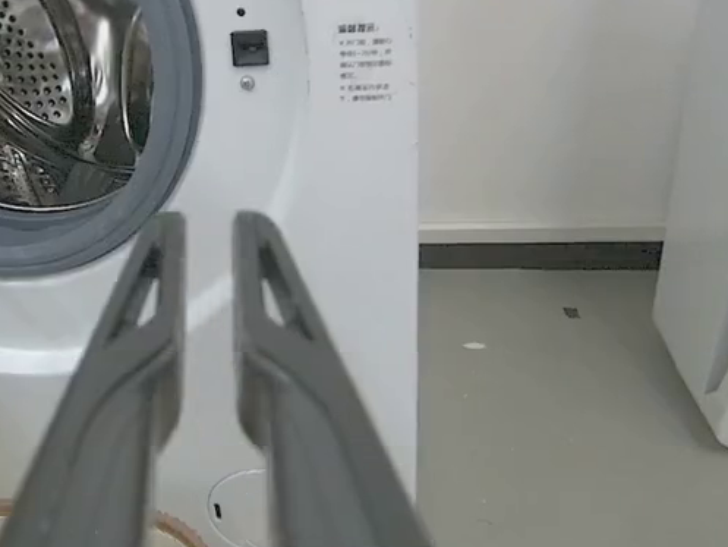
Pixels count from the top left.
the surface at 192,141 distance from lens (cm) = 45.9
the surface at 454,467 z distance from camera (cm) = 80.0
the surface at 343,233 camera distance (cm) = 47.0
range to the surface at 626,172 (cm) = 100.4
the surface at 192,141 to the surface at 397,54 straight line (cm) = 14.4
